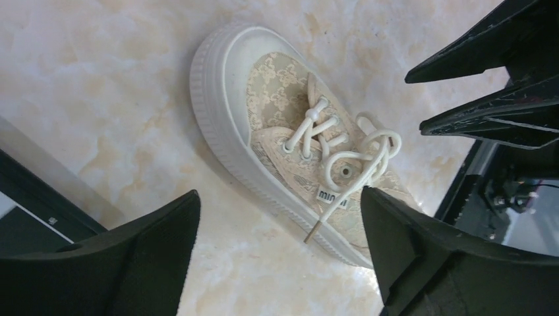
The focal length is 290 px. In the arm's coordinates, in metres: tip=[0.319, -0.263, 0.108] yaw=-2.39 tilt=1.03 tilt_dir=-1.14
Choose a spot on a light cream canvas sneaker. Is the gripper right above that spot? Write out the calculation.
Light cream canvas sneaker: at (288, 141)
Spot straight below the gripper: (229, 190)
Gap right in the picture ≈ 0.024 m
Gap up in the picture ≈ 0.035 m
Picture right, in the arm's axes = (cos(yaw), sin(yaw)) = (cos(-2.39), sin(-2.39)) = (-0.731, -0.683)
Picture up, in the arm's axes = (-sin(yaw), cos(yaw)) = (0.683, -0.731)
Move = gap right * picture right + gap up * picture up = 0.024 * (-0.731, -0.683) + 0.035 * (0.683, -0.731) = (0.006, -0.042) m
New position = tip + move = (0.319, -0.263) + (0.006, -0.042) = (0.325, -0.305) m
Length of the move = sqrt(0.006^2 + (-0.042)^2) = 0.042 m
Lined up (within 0.02 m)? 0.042 >= 0.02, so no
